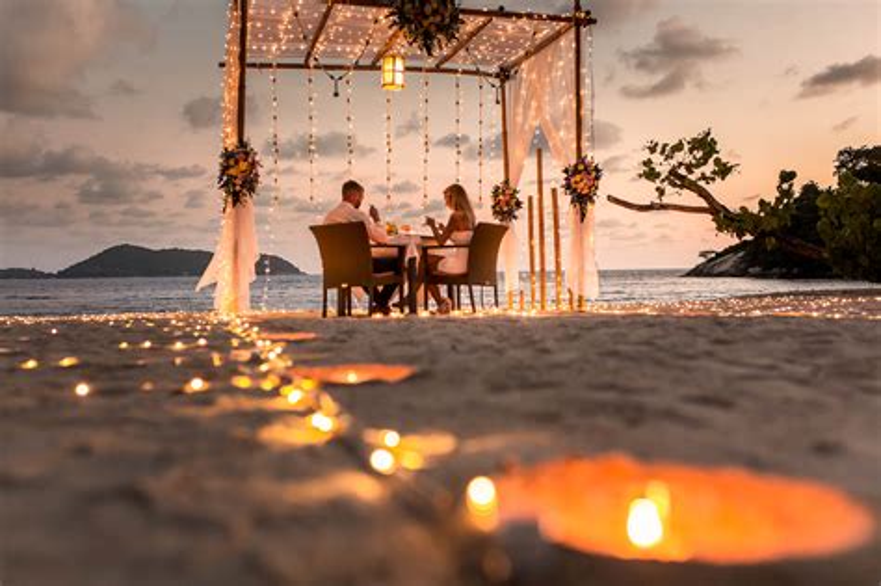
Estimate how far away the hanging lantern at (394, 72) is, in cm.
760.2
